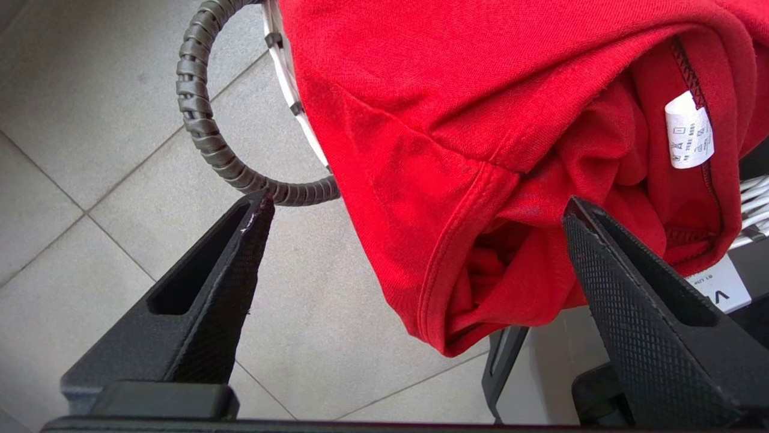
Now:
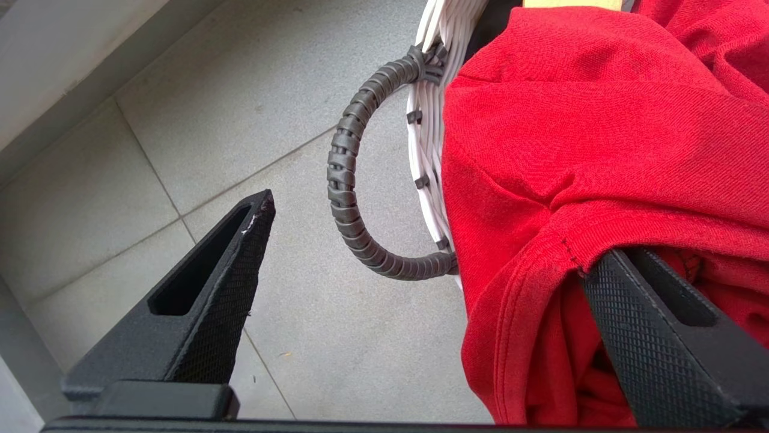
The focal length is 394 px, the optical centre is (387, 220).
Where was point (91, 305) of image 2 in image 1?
[8, 329]
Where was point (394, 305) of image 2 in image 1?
[331, 255]
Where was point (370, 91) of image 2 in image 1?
[208, 12]
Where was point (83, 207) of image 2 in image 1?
out of view
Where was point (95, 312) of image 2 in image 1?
[15, 335]
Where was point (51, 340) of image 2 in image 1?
out of view
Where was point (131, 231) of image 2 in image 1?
[32, 239]
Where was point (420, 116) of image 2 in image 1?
[280, 39]
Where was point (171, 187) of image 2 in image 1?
[65, 183]
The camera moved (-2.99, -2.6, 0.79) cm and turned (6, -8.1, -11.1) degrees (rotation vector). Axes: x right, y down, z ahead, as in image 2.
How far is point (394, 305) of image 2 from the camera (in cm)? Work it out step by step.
Same point in image 1: (331, 255)
Lens distortion: small
Without the rotation = (331, 255) rotated by (-6, 8.1, 11.1) degrees = (377, 290)
Parallax in x = 377 - 394 = -17 px
Pixels from centre = 377 - 387 = -10 px
Depth = (focal length * move right - pixels from centre * move ahead) / parallax = (394 * (-2.99) - (-10) * 0.79) / (-17) = (-1178.06 - (-7.9)) / (-17) = -1170.16 / (-17) = 68.8 cm
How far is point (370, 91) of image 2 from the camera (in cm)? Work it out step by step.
Same point in image 1: (208, 12)
Lens distortion: small
Without the rotation = (208, 12) rotated by (-6, 8.1, 11.1) degrees = (313, 47)
Parallax in x = 313 - 370 = -57 px
Pixels from centre = 313 - 387 = -74 px
Depth = (focal length * move right - pixels from centre * move ahead) / parallax = (394 * (-2.99) - (-74) * 0.79) / (-57) = (-1178.06 - (-58.46)) / (-57) = -1119.6 / (-57) = 19.6 cm
